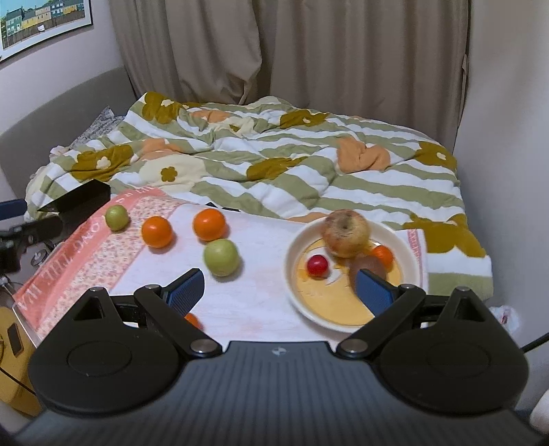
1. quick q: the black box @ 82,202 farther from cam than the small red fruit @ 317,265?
yes
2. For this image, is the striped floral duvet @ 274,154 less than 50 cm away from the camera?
no
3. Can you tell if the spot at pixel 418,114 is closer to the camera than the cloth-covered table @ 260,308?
no
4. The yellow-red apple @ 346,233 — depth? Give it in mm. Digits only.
347
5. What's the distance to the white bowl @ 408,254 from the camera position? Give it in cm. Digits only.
34.6
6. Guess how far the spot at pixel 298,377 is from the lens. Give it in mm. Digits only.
42
